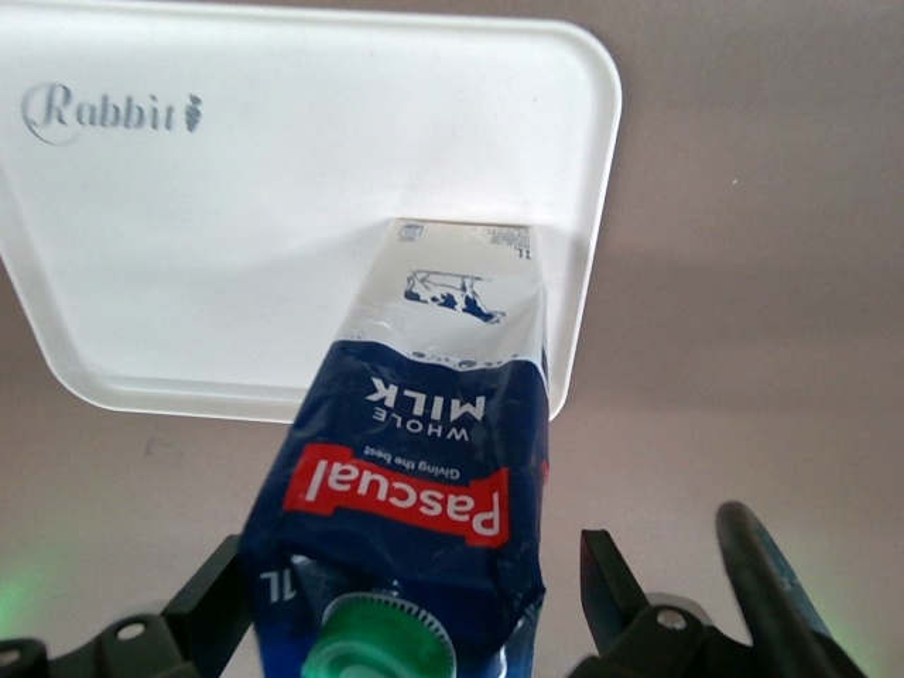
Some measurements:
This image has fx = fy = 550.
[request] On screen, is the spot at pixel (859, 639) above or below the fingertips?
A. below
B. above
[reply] A.
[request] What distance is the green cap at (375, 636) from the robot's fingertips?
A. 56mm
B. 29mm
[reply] A.
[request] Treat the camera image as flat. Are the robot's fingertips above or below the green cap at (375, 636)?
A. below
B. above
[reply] B.
